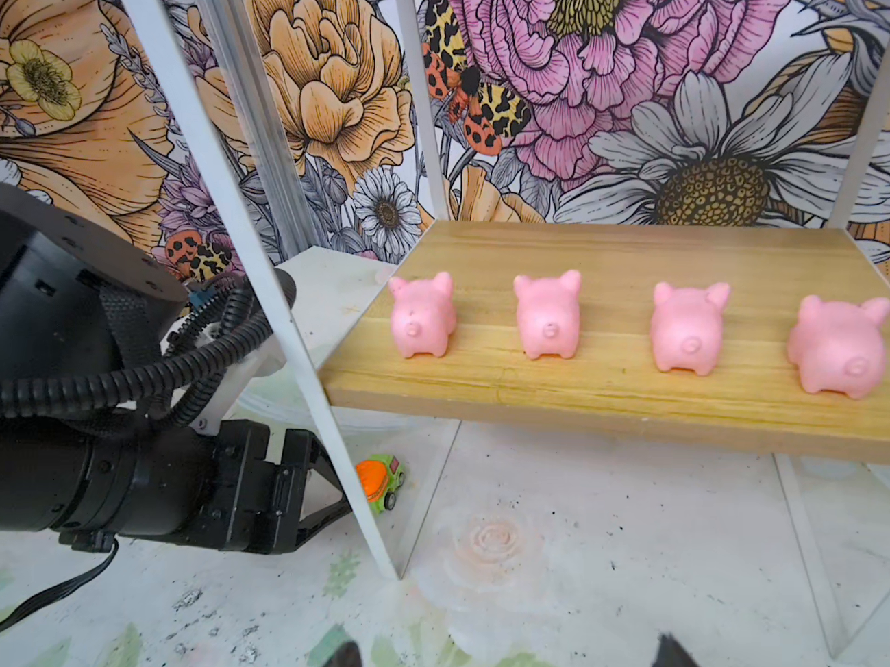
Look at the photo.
tool tip to the car, distance please
Tell me briefly.
Close to 290 millimetres.

